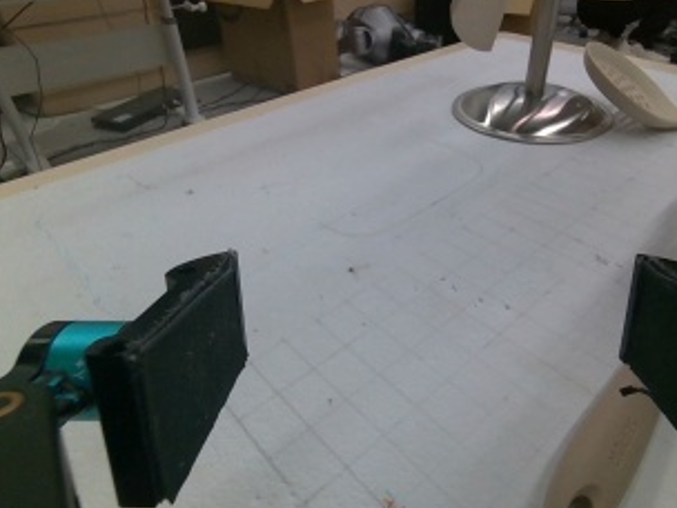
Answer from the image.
Point [384, 59] — depth? Tell me briefly.
Answer:
Point [384, 59] sits about 246.6 centimeters away.
What's the distance to the spoon at [649, 94] from the camera position? Tell me briefly.
Answer:
I'd estimate 41.0 centimeters.
how far away is point [56, 353] from the camera in this shot
Tell me briefly.
Answer:
Around 7.9 centimeters.
Now determine: point [401, 382] or point [143, 469], which is farther from the camera? Tell me briefly.
Answer:
Point [401, 382] is more distant.
distance from camera to point [390, 500]? Tell me briefly.
Answer:
Roughly 17.4 centimeters.
